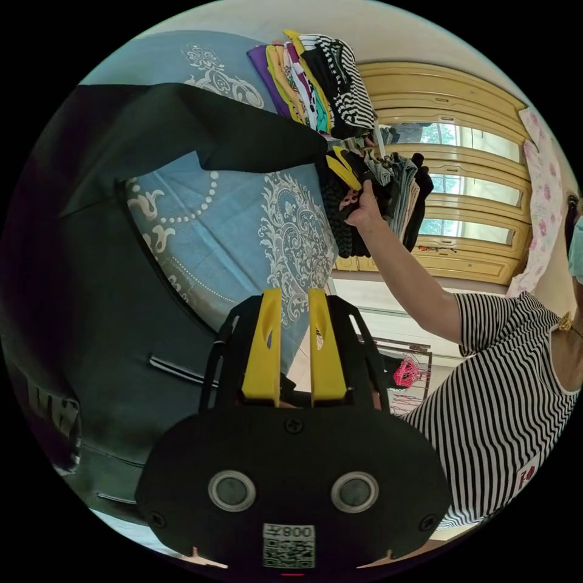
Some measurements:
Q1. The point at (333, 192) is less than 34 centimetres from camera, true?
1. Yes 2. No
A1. 2.

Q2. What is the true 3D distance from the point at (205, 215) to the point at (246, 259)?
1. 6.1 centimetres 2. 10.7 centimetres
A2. 2.

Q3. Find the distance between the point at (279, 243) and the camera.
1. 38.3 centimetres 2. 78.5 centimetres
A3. 1.

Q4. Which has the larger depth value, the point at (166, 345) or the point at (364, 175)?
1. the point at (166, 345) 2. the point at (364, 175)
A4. 2.

